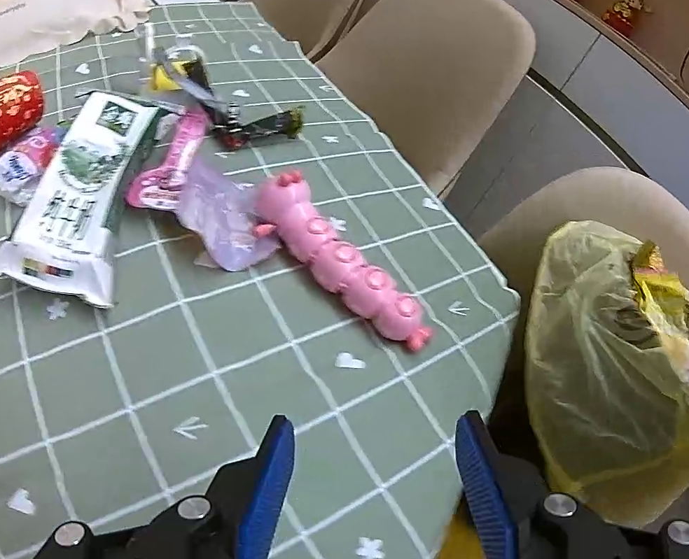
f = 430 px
Question: does pixel (41, 96) sit closer to the lens than pixel (103, 21) does
Answer: yep

Question: does pixel (350, 92) sit closer to the lens than pixel (170, 136) does
Answer: nope

Question: does pixel (476, 7) sit closer to the lens than pixel (433, 345) does
Answer: nope

Question: Between pixel (170, 136) and pixel (476, 7), what's the distance?
Answer: roughly 76.1 cm

